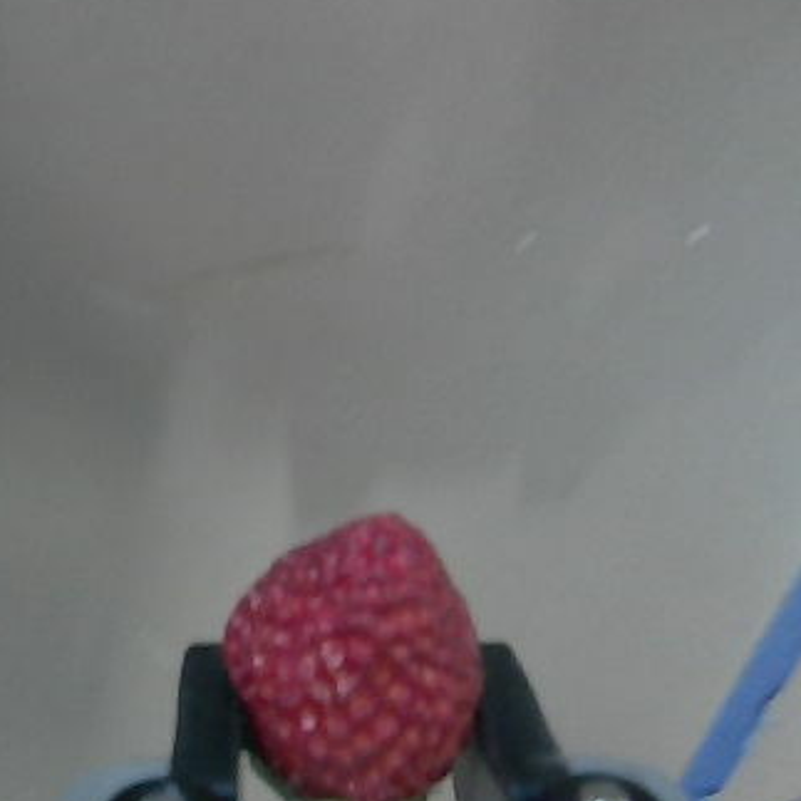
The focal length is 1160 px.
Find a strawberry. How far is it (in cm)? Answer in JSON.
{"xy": [355, 673], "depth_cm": 13.5}
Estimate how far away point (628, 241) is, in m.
0.170
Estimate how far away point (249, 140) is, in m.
0.159
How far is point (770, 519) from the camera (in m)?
0.197
